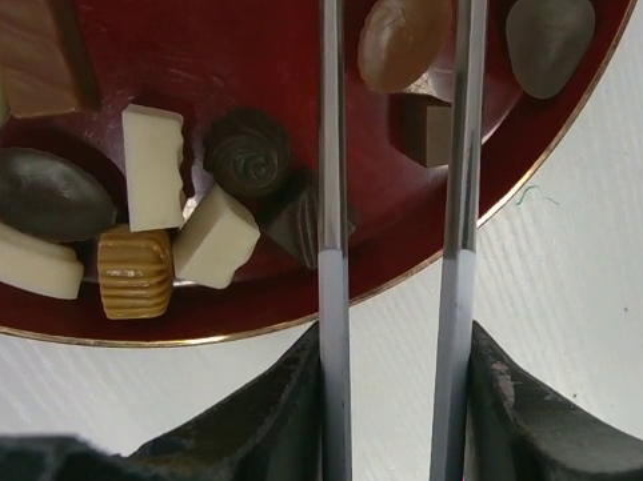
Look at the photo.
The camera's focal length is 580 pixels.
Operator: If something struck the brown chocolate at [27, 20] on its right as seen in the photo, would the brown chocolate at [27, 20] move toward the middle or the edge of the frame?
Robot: the edge
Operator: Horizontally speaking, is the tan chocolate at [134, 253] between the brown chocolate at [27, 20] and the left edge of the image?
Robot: no
